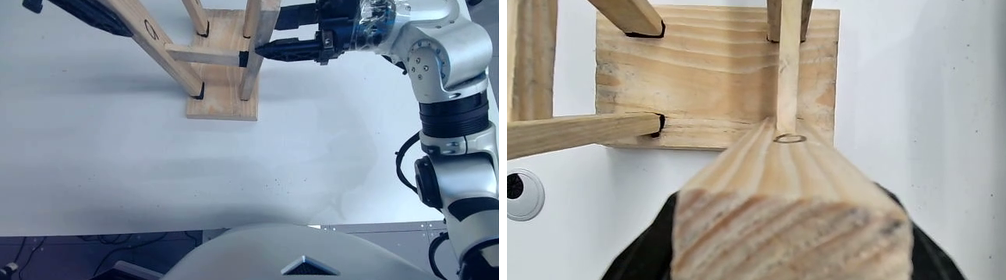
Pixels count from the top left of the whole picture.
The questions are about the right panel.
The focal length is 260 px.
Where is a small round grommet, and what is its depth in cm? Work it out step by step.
Position in the image: (513, 192)
Endpoints: (519, 169), (519, 220)
Apparent span = 220 - 169 = 51 px
Actual span ≈ 5.7 cm
Distance from the camera = focal length * actual span / apparent span = 260 * 5.7 / 51 = 29.1 cm
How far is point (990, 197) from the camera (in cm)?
27.7
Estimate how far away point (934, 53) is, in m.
0.269
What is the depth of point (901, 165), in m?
0.275
